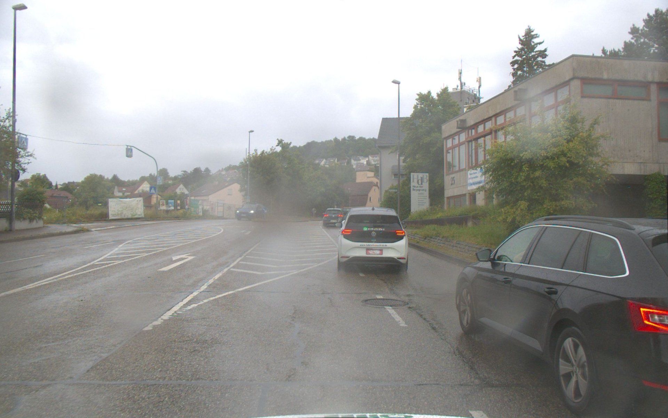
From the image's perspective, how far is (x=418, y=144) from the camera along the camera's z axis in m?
43.3

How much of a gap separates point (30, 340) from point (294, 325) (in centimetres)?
311

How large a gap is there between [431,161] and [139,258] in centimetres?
2923

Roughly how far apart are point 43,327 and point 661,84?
26743mm

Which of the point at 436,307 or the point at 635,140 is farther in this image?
the point at 635,140

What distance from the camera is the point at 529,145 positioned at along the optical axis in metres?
14.4

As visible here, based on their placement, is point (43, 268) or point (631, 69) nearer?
point (43, 268)

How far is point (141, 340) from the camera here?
649cm

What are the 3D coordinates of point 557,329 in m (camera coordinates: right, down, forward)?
(1.82, 0.98, 4.67)

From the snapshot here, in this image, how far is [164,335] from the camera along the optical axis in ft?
21.9

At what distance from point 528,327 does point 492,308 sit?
2.31 feet

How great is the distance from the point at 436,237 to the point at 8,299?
16.1 m

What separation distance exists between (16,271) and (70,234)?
15045 mm

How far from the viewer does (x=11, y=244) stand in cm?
2186

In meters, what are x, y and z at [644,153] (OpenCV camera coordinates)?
(13.60, -2.24, 25.06)

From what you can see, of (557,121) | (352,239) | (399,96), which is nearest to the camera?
(352,239)

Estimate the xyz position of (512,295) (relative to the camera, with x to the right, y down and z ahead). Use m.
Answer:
(1.73, 0.86, 5.63)

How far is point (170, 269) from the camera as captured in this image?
545 inches

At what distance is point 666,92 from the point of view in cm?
2570

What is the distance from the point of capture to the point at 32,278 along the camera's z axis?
11.9 meters

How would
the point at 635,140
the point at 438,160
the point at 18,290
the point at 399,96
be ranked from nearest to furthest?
the point at 18,290
the point at 635,140
the point at 399,96
the point at 438,160

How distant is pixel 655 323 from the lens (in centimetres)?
348

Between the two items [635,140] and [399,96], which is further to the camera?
[399,96]
